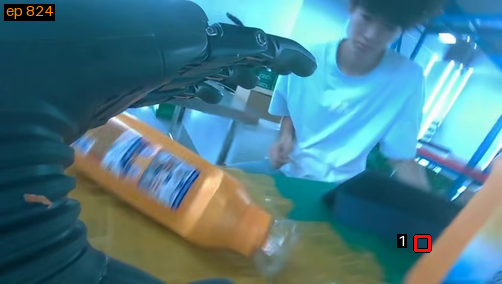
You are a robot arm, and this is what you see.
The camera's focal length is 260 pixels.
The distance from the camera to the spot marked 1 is 13 inches.
